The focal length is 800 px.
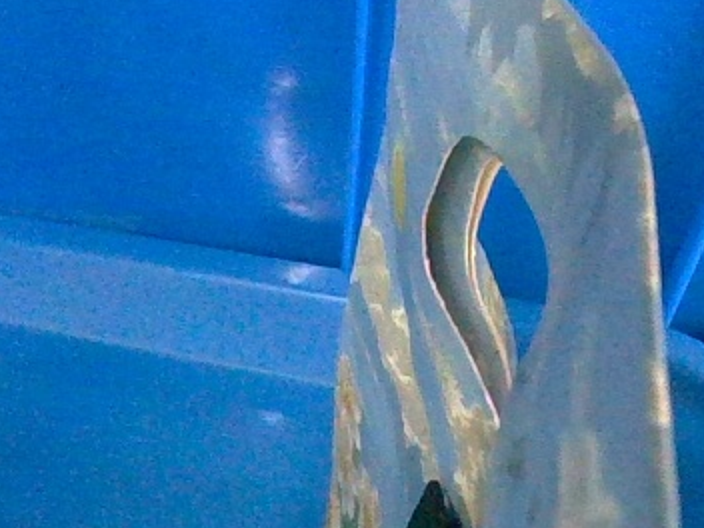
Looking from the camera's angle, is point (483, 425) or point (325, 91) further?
point (325, 91)

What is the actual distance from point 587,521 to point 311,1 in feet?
0.560

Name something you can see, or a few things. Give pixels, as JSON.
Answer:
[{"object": "bag", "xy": [553, 427]}]

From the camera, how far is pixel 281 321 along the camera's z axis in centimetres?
24.6

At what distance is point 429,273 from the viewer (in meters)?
0.101

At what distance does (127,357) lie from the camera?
0.848ft

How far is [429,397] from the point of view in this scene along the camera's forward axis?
0.317ft

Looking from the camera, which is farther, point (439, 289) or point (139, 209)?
point (139, 209)

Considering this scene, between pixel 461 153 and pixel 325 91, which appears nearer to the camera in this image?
pixel 461 153

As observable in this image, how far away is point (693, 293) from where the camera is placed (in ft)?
0.789

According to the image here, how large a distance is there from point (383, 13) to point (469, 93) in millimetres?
124

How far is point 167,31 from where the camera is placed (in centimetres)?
21.9

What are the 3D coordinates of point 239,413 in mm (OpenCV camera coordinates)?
(-34, 45, 241)

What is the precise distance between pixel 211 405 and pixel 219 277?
39 mm

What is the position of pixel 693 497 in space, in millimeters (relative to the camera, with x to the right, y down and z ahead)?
(90, 61, 204)

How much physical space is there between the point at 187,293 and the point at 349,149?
0.223ft

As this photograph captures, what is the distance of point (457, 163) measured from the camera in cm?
9.3

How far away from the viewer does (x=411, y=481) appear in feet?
0.326
